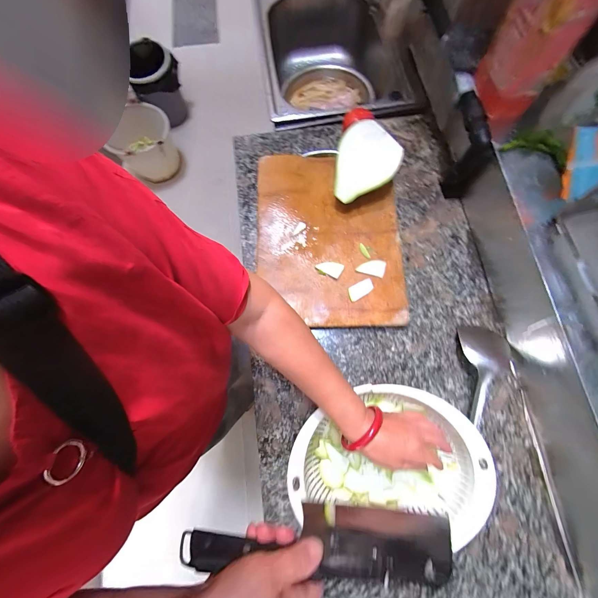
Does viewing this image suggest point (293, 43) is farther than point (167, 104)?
No

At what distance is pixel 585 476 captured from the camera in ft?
1.44

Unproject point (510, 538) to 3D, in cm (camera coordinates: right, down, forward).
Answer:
(34.8, 39.3, 42.8)

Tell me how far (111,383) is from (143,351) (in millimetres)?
30

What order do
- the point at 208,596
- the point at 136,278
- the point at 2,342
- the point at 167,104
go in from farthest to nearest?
the point at 167,104
the point at 208,596
the point at 136,278
the point at 2,342

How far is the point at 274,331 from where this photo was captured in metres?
0.33

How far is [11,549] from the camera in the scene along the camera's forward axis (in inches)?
6.09

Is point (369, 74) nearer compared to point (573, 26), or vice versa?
point (573, 26)

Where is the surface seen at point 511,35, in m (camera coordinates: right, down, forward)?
(0.330, -0.408, 0.415)

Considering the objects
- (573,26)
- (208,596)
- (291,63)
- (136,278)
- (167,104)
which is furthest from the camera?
(167,104)

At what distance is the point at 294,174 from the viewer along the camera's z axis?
1.947 ft

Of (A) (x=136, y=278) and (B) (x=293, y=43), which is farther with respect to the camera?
(B) (x=293, y=43)

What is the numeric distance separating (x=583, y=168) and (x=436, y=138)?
0.30 metres

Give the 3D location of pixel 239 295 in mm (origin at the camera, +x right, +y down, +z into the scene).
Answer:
(-65, -3, 297)

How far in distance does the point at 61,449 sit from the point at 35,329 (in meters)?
0.08

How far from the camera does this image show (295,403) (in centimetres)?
49.8

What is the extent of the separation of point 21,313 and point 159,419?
0.439 ft

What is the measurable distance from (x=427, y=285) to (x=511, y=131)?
323 mm

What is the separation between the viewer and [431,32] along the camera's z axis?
623mm

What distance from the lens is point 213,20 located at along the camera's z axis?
175.8 cm

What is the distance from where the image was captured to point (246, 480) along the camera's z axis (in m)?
0.91

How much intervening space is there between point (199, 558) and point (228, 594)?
0.05 m

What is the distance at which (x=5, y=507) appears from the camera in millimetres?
149
